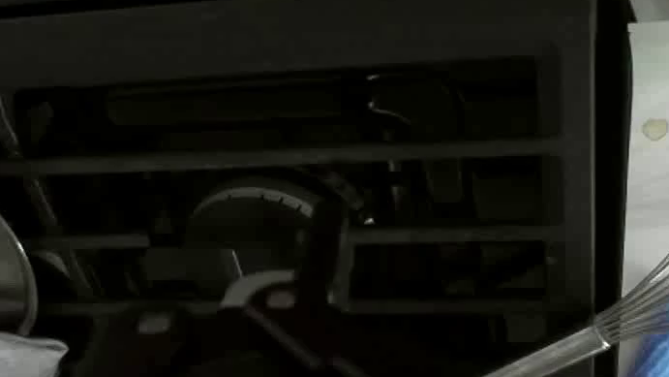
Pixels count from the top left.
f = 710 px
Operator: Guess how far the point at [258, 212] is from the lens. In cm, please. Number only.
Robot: 43.2
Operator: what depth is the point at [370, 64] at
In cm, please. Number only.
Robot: 31.4
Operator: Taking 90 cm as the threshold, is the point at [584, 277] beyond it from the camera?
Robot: No
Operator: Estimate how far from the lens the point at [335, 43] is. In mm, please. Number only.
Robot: 312
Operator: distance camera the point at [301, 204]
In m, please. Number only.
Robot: 0.414
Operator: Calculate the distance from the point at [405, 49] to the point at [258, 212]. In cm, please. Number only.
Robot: 16.5
